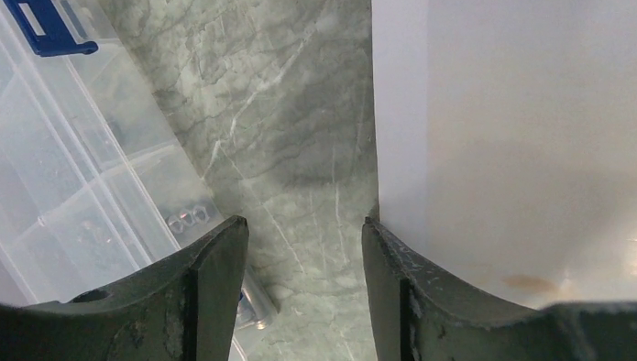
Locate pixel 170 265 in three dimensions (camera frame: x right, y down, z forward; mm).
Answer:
(-36, 20, 95)

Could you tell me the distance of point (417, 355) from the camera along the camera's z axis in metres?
0.072

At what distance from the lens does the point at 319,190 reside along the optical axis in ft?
0.515

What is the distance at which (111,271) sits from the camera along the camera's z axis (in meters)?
0.172

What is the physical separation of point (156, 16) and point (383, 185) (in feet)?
0.388

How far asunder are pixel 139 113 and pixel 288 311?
11.4 cm

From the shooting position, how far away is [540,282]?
0.128 meters

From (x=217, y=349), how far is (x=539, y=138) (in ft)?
0.359

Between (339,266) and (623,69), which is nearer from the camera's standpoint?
(623,69)

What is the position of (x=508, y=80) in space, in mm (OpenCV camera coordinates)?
(54, -29, 112)

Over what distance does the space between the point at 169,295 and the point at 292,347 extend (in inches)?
5.44

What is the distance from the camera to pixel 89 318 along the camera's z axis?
50 millimetres

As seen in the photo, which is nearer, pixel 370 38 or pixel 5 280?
pixel 370 38

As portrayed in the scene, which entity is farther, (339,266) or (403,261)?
(339,266)

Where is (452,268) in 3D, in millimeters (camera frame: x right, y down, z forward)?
(48, 31, 140)

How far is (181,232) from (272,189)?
0.138ft

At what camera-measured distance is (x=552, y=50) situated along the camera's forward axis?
104mm

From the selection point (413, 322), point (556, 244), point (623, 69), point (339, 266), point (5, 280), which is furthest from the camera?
point (5, 280)

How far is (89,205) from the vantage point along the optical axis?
0.529ft

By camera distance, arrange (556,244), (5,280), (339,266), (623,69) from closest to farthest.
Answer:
(623,69), (556,244), (339,266), (5,280)

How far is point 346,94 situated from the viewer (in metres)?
0.137

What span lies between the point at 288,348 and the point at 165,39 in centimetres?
15.8

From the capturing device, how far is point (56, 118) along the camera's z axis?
0.149m
